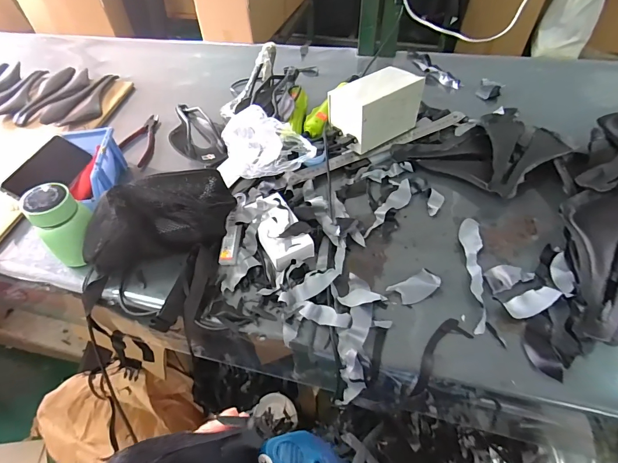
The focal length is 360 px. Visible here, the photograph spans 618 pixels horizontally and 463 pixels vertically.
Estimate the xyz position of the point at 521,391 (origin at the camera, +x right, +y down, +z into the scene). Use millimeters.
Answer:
(243, 185, 433)

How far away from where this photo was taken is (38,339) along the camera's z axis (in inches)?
46.83

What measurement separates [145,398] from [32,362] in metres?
0.81

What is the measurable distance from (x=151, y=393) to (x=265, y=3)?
2293 millimetres

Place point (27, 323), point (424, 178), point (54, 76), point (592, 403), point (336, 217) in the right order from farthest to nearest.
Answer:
point (27, 323) > point (54, 76) > point (424, 178) > point (336, 217) > point (592, 403)

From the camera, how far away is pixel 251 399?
1003 millimetres

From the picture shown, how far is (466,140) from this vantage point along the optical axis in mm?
698

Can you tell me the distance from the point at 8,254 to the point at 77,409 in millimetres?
617

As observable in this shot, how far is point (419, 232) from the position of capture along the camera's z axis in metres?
0.57

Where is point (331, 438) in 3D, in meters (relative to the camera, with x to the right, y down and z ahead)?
(0.033, 0.322, 0.560)

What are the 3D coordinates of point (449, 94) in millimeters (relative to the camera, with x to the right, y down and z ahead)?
(323, -317, 853)

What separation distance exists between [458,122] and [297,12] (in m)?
2.08

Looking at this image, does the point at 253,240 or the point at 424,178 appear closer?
the point at 253,240

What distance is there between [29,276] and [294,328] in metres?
0.44

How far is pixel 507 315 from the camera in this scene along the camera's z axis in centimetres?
48.2

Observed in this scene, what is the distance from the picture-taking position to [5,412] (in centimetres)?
124.7

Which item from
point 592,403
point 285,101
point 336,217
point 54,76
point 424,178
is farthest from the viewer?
point 54,76

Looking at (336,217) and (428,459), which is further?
(428,459)

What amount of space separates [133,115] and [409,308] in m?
0.73

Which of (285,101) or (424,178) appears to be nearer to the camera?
(424,178)

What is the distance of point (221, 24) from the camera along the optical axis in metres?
1.86

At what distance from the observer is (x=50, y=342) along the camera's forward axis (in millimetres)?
1181

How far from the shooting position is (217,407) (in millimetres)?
1011
